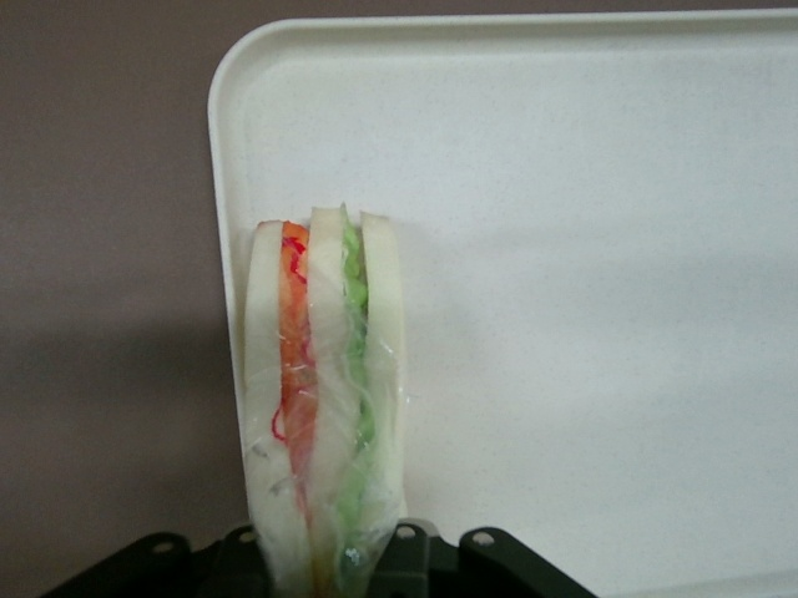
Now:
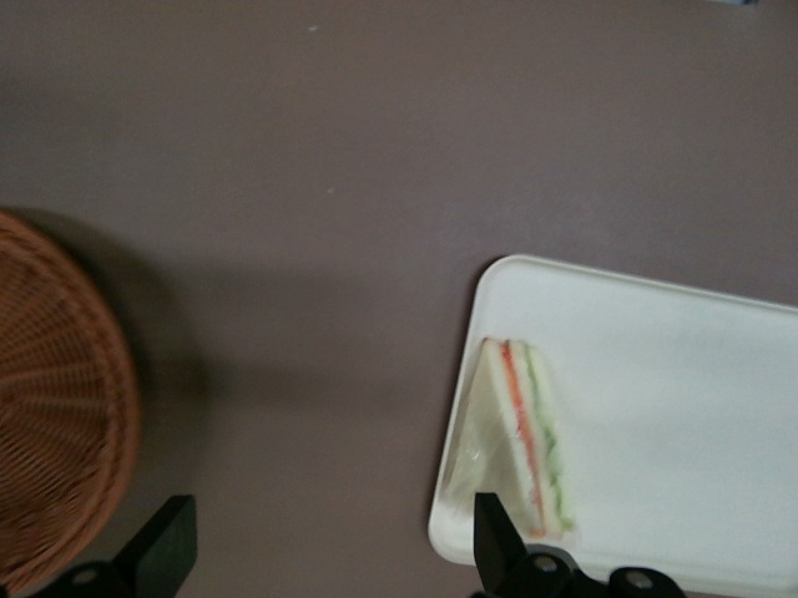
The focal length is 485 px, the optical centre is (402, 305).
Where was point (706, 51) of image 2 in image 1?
out of view
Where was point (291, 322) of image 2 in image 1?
out of view
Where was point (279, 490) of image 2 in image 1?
out of view
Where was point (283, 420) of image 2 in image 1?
out of view
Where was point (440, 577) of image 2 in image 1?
out of view
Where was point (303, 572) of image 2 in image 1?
out of view
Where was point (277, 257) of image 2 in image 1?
out of view
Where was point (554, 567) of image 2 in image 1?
on the gripper
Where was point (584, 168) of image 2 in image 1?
out of view
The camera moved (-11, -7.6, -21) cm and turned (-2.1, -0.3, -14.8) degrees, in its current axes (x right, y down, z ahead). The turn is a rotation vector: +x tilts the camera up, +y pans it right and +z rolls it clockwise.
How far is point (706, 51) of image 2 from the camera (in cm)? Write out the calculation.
Same point in image 1: out of view, so can't triangulate
Estimated depth ~ 38.9 cm
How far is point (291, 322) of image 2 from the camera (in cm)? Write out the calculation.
Same point in image 1: out of view, so can't triangulate
Estimated depth ~ 39.0 cm
